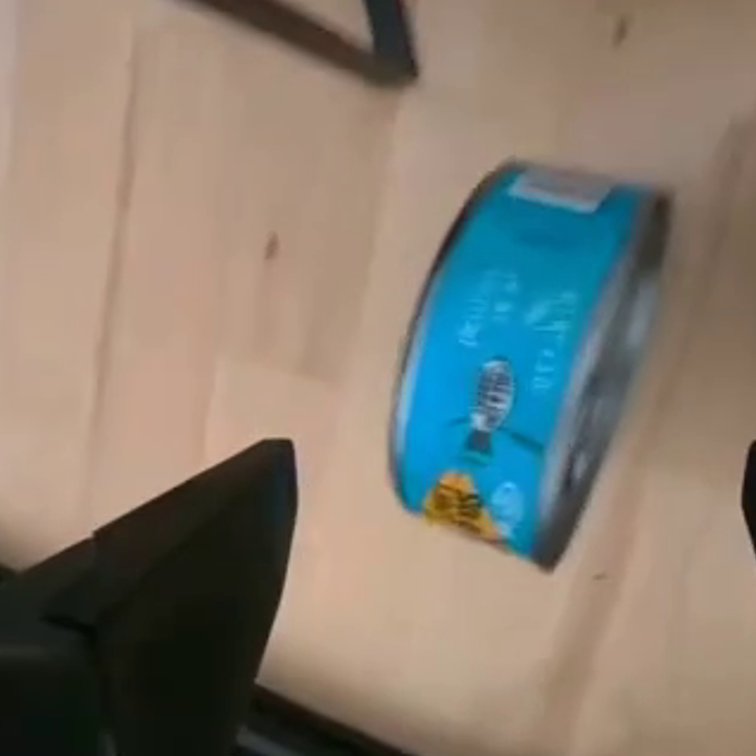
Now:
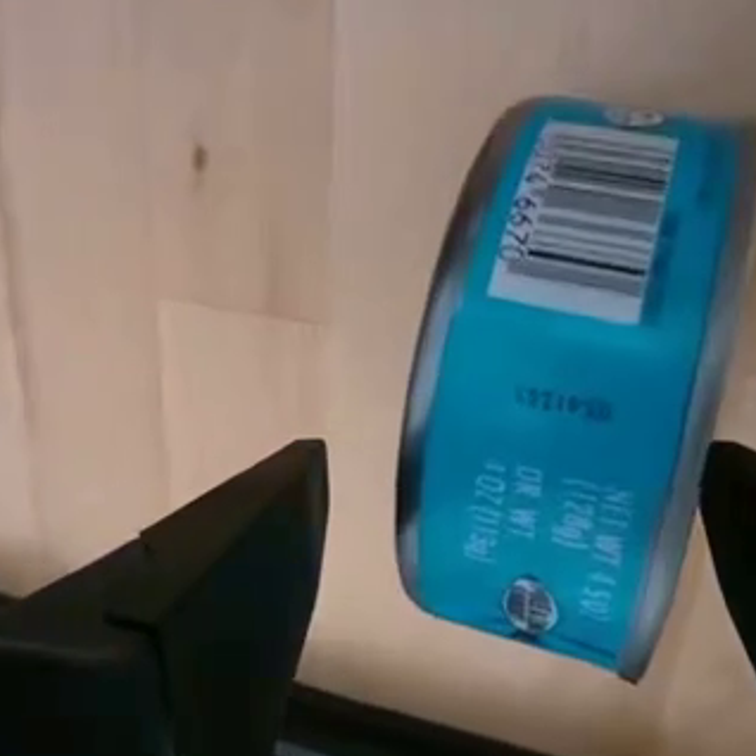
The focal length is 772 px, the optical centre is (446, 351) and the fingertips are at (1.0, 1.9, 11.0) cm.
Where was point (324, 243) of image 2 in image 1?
[353, 325]
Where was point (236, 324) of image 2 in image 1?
[276, 378]
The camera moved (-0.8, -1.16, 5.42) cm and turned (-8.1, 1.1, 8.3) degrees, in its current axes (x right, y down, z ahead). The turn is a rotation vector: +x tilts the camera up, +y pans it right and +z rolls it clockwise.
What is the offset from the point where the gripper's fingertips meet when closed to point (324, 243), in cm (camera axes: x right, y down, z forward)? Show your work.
Same point in image 1: (353, 325)
Lens distortion: small
With the camera's turn undone = (353, 325) rotated by (8.1, -1.1, -8.3) degrees = (326, 230)
Disparity in y = 230 - 243 = -13 px
Pixels from centre = 230 - 351 = -121 px
Depth = (focal length * move down - pixels from centre * move ahead) / disparity = (772 * (-1.16) - (-121) * 5.42) / (-13) = (-895.52 - (-655.82)) / (-13) = -239.7 / (-13) = 18.4 cm
Right of the camera = (x - centre x) * depth / focal length = (324 - 446) * 18.4 / 772 = -2.9 cm
Down from the camera = (y - centre y) * depth / focal length = (243 - 351) * 18.4 / 772 = -2.6 cm
Offset = (right, down, depth) - fingertips = (-2.9, -2.6, 18.4) - (1.0, 1.9, 11.0) = (-3.9, -4.5, 7.4) cm
Would closing now pinch that exact spot? no
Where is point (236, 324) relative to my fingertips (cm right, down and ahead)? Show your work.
Same point in image 1: (276, 378)
Lens distortion: small
With the camera's turn undone = (276, 378) rotated by (8.1, -1.1, -8.3) degrees = (258, 294)
Disparity in y = 294 - 324 = -30 px
Pixels from centre = 294 - 351 = -57 px
Depth = (focal length * move down - pixels from centre * move ahead) / disparity = (772 * (-1.16) - (-57) * 5.42) / (-30) = (-895.52 - (-308.94)) / (-30) = -586.58 / (-30) = 19.6 cm
Right of the camera = (x - centre x) * depth / focal length = (236 - 446) * 19.6 / 772 = -5.3 cm
Down from the camera = (y - centre y) * depth / focal length = (324 - 351) * 19.6 / 772 = -0.7 cm
Offset = (right, down, depth) - fingertips = (-5.3, -0.7, 19.6) - (1.0, 1.9, 11.0) = (-6.3, -2.6, 8.6) cm
Would closing now pinch that exact spot? no
